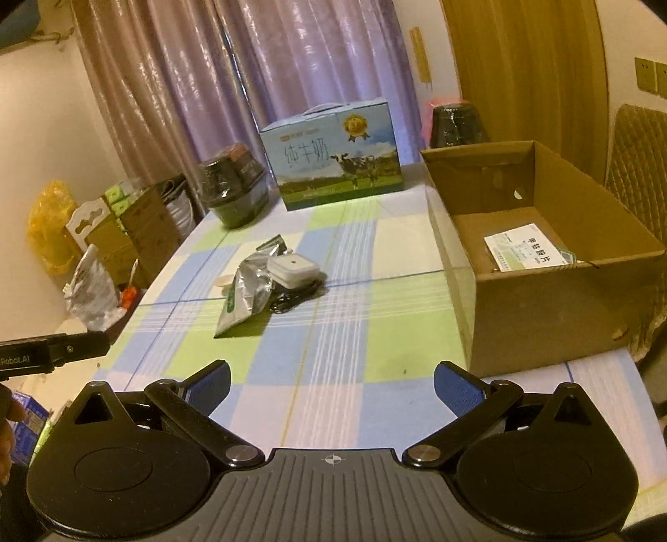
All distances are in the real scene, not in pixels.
Give me the direct distance from the spot at pixel <593, 256> to the spot at pixel <246, 370>. Answer in a sentence.

The vector from the spot at pixel <593, 256> to the spot at pixel <246, 370> has a length of 47.7 centimeters.

Give me the direct distance from the spot at pixel <430, 42> to the spot at pixel <415, 98>. Answer in a sentence.

The vector from the spot at pixel <430, 42> to the spot at pixel <415, 98> has a length of 60.9 centimeters.

Give me the direct distance from the spot at pixel <481, 430> to the spot at pixel <135, 57>. Answer in a sentence.

The vector from the spot at pixel <481, 430> to the spot at pixel <135, 57> has a length of 208.2 centimeters.

The spot at pixel <135, 57> is how far from the camera? Answer in a sentence.

The camera is separated from the spot at pixel <135, 57> by 114.1 centimeters.

what depth is the spot at pixel <481, 430> at
Answer in a sentence.

The range from the camera to the spot at pixel <481, 430> is 6.4 centimeters.

